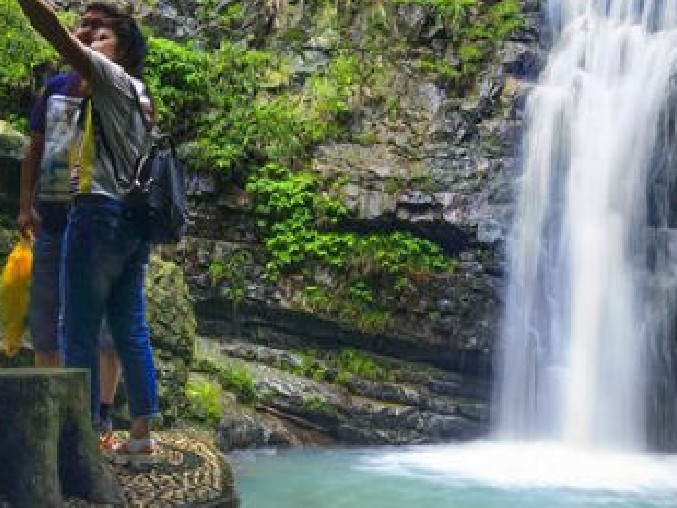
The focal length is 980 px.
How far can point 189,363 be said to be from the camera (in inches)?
349

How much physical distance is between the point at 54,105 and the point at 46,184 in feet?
1.17

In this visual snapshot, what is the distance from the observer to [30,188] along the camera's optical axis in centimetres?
426

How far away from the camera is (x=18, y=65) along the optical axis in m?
10.5

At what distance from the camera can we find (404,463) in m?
9.83

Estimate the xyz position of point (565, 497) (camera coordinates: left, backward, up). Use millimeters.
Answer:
(-1916, -8612, -2066)

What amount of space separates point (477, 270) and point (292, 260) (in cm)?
229

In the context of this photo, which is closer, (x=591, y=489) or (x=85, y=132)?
(x=85, y=132)

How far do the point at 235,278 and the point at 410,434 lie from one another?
109 inches

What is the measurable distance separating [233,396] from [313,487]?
199cm

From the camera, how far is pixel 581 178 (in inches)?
491

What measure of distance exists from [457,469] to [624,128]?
5247mm

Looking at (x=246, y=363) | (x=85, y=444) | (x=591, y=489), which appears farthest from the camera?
(x=246, y=363)

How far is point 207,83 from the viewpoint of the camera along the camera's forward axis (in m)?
12.7

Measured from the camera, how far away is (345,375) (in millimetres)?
11320

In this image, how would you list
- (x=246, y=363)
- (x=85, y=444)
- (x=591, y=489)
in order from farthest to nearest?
1. (x=246, y=363)
2. (x=591, y=489)
3. (x=85, y=444)

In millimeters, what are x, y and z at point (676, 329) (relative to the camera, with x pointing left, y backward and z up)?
(-3962, -11984, -884)

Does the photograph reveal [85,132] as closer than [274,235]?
Yes

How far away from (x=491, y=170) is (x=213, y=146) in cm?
357

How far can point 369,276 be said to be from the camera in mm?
11930

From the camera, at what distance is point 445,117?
13.1 m

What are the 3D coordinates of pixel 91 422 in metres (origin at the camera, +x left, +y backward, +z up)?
(0.92, -3.60, -0.63)

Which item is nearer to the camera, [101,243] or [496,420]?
[101,243]
